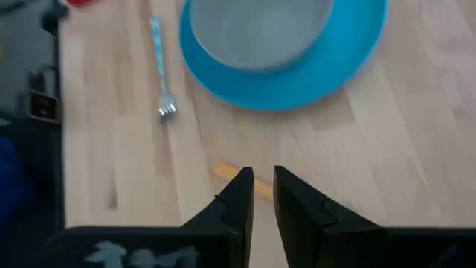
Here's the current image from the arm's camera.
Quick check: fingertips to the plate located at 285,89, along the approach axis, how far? Around 7.6in to go.
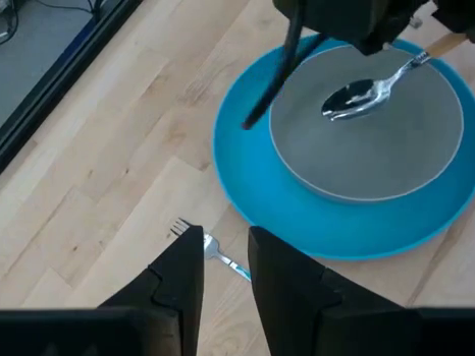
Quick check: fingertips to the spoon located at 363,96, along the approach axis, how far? Around 9.3in to go.
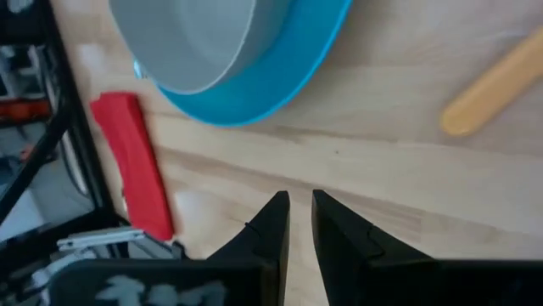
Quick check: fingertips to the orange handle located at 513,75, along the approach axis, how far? Around 1.7in to go.
